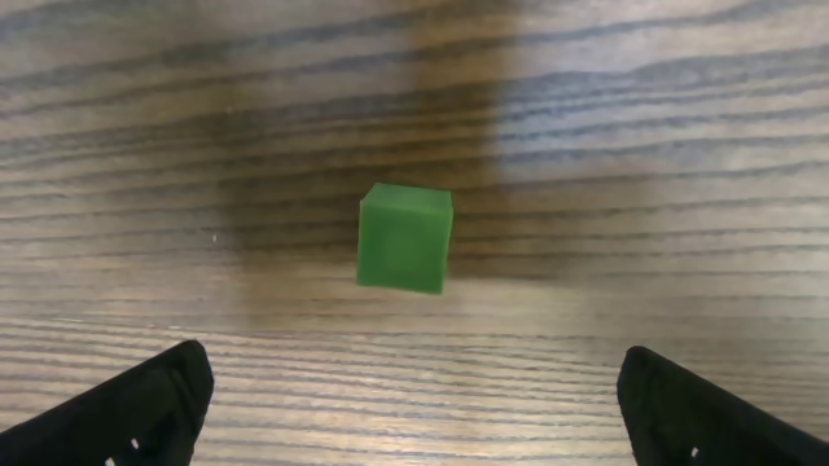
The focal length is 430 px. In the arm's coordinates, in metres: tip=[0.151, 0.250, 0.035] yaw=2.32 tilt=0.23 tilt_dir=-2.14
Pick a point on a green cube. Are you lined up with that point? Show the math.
Green cube: at (404, 238)
Where the gripper would land: (424, 279)
Offset right in the image ~ -0.005 m
Offset up in the image ~ 0.022 m
Image right, in the arm's axes = (cos(yaw), sin(yaw)) = (cos(2.32), sin(2.32)) = (-0.681, 0.732)
Image up, in the arm's axes = (-sin(yaw), cos(yaw)) = (-0.732, -0.681)
Move = offset right * image right + offset up * image up = -0.005 * (-0.681, 0.732) + 0.022 * (-0.732, -0.681) = (-0.013, -0.019) m
Target = tip + move = (0.151, 0.250) + (-0.013, -0.019) = (0.138, 0.231) m
Length of the move = sqrt((-0.013)**2 + (-0.019)**2) = 0.023 m
Lined up (within 0.02 m)? 0.023 >= 0.02, so no
